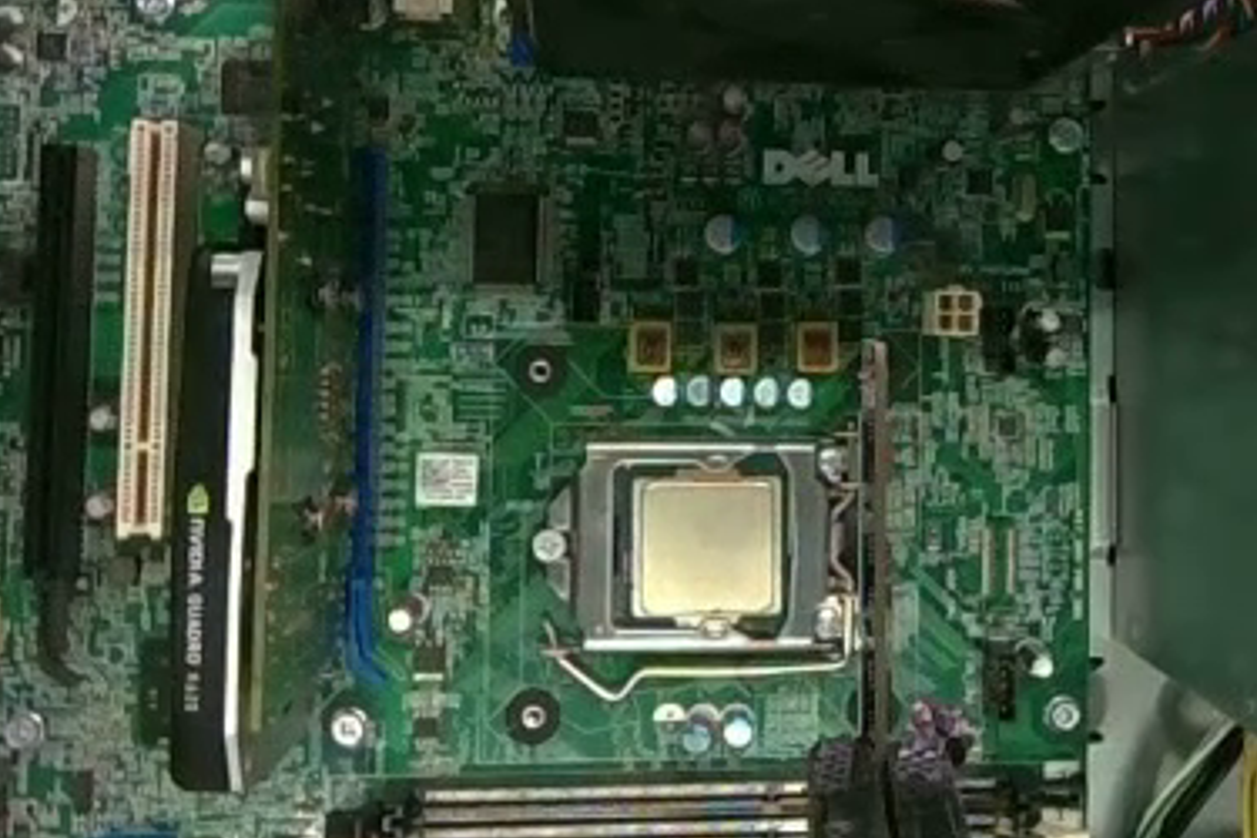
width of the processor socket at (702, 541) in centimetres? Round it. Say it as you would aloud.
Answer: Five centimetres
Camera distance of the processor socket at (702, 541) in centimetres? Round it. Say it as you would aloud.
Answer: Twenty-nine centimetres
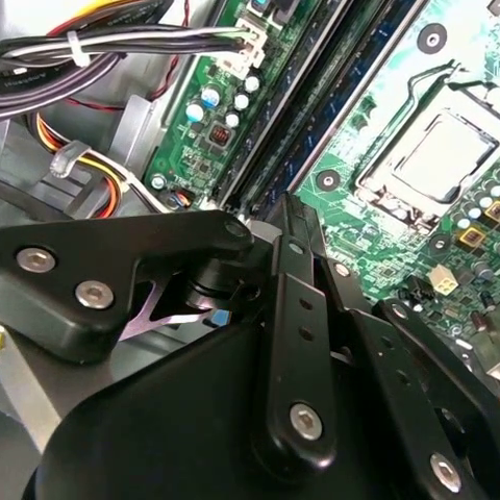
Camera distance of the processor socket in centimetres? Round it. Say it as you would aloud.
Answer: Nineteen centimetres
